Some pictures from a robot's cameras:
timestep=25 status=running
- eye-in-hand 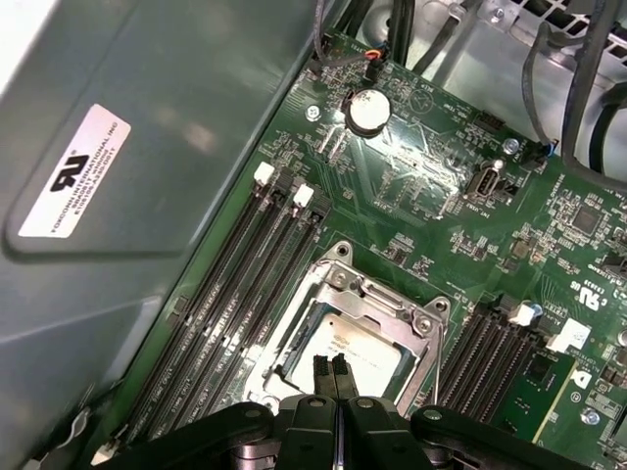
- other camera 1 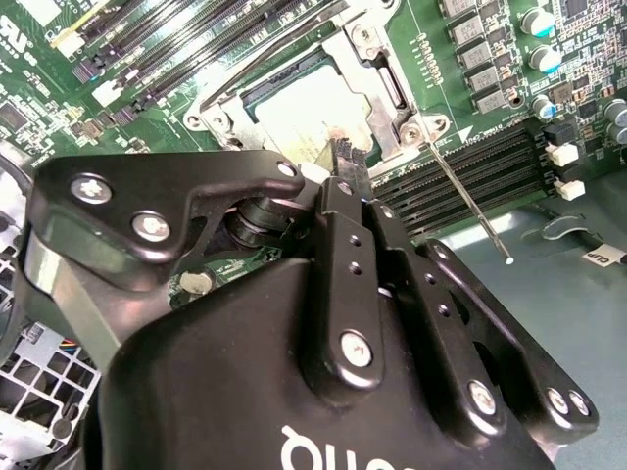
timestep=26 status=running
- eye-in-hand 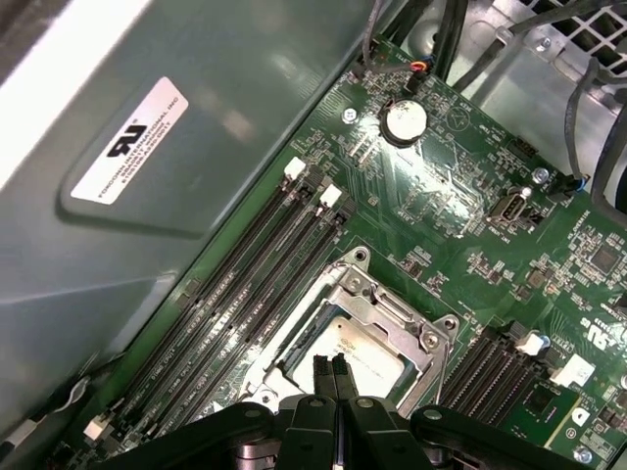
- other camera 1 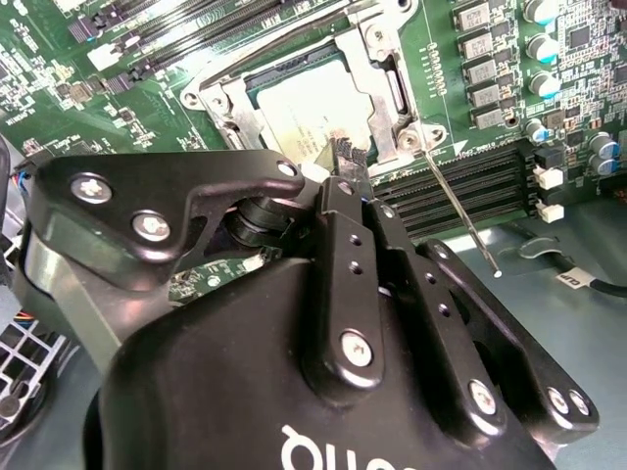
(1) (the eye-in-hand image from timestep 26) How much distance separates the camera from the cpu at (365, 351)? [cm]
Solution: 18.5 cm
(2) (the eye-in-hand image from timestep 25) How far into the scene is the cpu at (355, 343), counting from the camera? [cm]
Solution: 18.5 cm
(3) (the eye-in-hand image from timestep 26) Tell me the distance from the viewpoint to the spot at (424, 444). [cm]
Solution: 10.1 cm
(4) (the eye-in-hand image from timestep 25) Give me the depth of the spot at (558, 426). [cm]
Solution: 19.4 cm
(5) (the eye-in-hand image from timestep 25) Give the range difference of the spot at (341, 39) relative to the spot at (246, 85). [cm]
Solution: 5.1 cm
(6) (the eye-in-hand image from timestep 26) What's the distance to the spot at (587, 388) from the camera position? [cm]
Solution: 19.5 cm
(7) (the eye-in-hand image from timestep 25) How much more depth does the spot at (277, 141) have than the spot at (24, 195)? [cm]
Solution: 12.5 cm
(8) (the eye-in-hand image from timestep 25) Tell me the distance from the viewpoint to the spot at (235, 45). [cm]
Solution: 12.0 cm
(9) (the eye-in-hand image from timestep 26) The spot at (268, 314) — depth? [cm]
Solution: 19.2 cm
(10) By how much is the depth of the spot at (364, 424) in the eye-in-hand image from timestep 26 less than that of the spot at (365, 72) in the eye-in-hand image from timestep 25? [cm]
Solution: 9.3 cm
